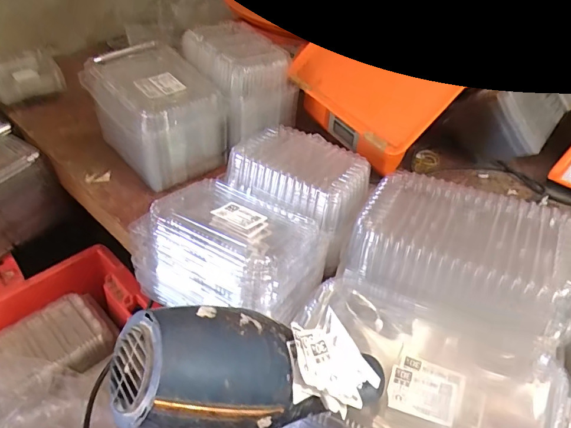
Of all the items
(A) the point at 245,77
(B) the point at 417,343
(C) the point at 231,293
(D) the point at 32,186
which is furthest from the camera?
(D) the point at 32,186

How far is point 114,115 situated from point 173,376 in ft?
2.082

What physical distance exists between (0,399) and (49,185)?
1.584 feet

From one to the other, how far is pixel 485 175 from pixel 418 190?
0.365m

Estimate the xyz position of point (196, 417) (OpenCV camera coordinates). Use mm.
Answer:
(-50, 116, 251)

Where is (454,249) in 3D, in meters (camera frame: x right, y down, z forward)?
(0.188, 0.039, 0.491)

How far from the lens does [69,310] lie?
98.2cm

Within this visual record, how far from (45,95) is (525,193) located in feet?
3.893

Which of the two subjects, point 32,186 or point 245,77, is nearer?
point 245,77

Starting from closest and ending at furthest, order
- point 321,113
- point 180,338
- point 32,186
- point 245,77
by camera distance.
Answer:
point 180,338
point 245,77
point 321,113
point 32,186

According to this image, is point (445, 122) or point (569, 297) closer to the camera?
point (569, 297)

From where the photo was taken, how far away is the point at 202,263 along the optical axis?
1.658ft

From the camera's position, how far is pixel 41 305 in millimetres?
985

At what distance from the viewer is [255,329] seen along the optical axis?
0.947 ft

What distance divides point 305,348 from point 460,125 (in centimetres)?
75.0

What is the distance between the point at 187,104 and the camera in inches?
29.50

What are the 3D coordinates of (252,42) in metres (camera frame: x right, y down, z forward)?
(-0.066, -0.344, 0.888)

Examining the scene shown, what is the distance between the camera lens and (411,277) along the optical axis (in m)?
0.513

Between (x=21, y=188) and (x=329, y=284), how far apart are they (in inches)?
34.01

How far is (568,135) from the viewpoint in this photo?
0.860 m

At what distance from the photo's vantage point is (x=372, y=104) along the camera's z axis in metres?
0.795

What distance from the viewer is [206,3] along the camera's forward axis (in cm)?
146.6

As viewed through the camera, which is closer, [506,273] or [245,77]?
[506,273]
